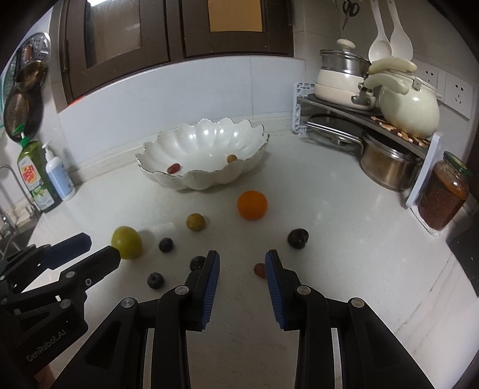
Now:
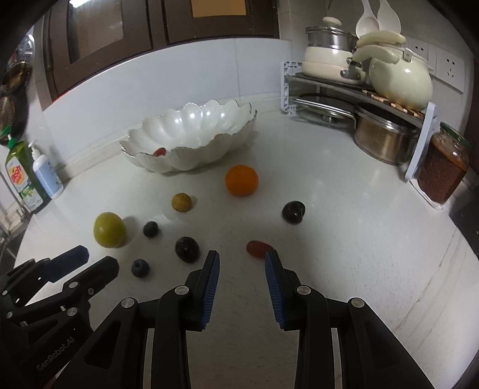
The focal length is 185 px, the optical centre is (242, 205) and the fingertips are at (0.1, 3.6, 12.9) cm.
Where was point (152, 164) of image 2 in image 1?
[168, 182]
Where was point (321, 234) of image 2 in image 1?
[322, 258]
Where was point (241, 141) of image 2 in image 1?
[253, 164]
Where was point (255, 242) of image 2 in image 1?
[262, 265]
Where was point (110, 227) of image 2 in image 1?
[128, 241]
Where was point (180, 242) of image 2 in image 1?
[195, 260]
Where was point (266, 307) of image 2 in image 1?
[269, 322]
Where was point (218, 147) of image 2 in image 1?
[232, 171]
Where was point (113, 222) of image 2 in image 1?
[131, 237]
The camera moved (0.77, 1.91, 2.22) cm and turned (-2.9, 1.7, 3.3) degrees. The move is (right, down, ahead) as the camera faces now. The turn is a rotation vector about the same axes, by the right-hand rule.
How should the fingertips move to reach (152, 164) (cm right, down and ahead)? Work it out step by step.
Match in image 1: (168, 182)
Lens distortion: too large to triangulate
Depth by eye: about 25.9 cm
Right of the camera: about -14.0 cm
Down from the camera: about -6.4 cm
From the fingertips = (right, down, depth) - fingertips = (-14.0, -6.4, 25.9) - (0.1, 3.6, 12.9) = (-14.1, -10.0, 13.0) cm
Between the fingers? no
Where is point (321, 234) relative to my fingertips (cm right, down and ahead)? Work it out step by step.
Match in image 1: (322, 258)
Lens distortion: too large to triangulate
Depth by eye: about 20.2 cm
Right of the camera: about 9.4 cm
Down from the camera: about 3.4 cm
From the fingertips = (right, down, depth) - fingertips = (9.4, 3.4, 20.2) - (0.1, 3.6, 12.9) = (9.3, -0.2, 7.3) cm
Between the fingers? no
